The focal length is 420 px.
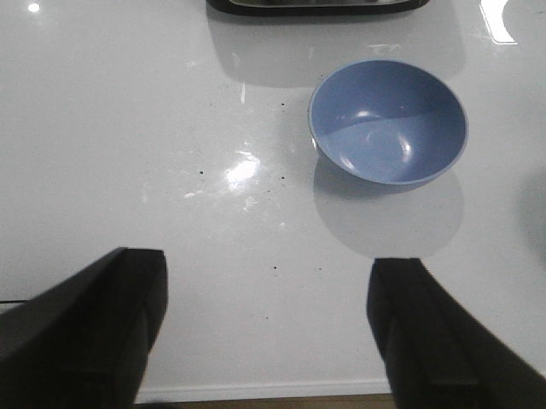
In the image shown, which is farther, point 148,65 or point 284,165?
point 148,65

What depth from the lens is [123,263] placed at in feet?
0.34

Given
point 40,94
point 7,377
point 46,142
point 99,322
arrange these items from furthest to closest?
point 40,94, point 46,142, point 99,322, point 7,377

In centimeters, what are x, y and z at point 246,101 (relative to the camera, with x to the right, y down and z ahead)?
(-2.8, -8.7, 43.7)

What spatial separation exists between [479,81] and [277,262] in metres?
0.29

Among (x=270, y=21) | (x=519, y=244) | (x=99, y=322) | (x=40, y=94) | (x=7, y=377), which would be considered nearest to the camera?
(x=7, y=377)

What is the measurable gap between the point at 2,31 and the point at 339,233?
451mm

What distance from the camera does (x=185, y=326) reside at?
32.9 cm

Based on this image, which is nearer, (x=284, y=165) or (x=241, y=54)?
(x=284, y=165)

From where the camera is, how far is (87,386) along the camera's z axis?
7.3cm

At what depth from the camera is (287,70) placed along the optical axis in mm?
458

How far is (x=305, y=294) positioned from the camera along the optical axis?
341mm

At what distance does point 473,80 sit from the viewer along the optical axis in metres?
0.45

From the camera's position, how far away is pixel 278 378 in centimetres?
31.3

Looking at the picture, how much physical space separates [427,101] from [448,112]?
0.03m

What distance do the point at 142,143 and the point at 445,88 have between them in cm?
28.7

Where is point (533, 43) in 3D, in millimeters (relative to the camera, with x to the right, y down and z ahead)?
(292, -159, 473)

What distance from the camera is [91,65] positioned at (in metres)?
0.46

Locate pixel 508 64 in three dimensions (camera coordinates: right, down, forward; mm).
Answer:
(256, -132, 459)

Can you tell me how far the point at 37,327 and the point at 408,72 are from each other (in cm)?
38.1

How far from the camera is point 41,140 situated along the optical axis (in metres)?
0.41

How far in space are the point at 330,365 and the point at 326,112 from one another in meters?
0.22

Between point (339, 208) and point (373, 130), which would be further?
point (373, 130)
